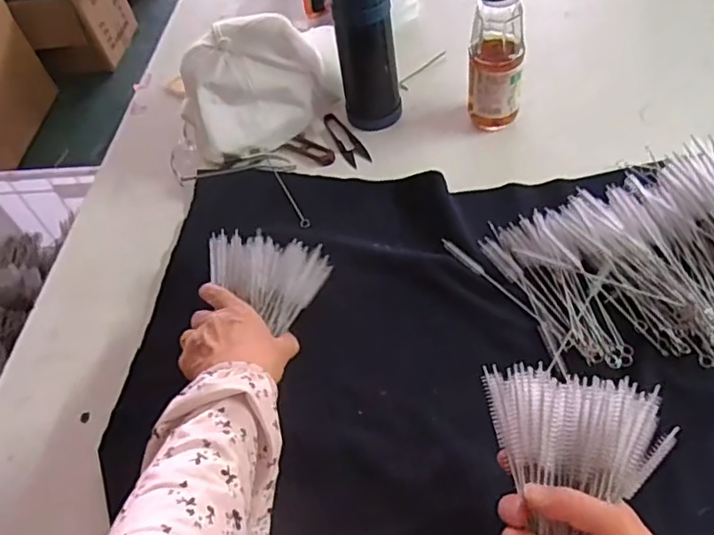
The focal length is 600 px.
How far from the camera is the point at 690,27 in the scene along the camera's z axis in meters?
0.79

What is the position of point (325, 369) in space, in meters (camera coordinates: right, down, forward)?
(-0.028, 0.091, 0.536)

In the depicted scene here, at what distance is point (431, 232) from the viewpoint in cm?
61.7

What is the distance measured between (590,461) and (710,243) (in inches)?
11.20

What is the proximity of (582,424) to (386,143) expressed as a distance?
17.18 inches

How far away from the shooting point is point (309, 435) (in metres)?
0.50

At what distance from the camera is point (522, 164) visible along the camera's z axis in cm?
69.3

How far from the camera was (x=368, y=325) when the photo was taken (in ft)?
1.84

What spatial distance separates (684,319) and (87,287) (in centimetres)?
57.1

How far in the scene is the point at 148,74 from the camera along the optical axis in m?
0.88

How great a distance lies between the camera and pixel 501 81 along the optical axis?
657mm

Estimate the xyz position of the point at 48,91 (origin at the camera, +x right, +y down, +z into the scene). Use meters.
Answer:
(-1.010, -0.576, 1.971)

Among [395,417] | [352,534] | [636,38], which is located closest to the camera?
[352,534]

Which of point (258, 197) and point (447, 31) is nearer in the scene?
point (258, 197)

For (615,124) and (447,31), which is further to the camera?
(447,31)

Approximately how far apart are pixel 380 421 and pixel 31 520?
298mm

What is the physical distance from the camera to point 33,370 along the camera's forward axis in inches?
22.87

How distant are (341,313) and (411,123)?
0.29 meters

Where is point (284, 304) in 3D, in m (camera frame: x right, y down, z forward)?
(-0.067, 0.034, 0.556)

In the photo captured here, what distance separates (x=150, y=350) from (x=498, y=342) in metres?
0.33

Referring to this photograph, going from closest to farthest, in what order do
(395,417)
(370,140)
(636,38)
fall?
(395,417) < (370,140) < (636,38)

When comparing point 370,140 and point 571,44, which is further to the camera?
point 571,44

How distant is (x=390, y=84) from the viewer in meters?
0.71
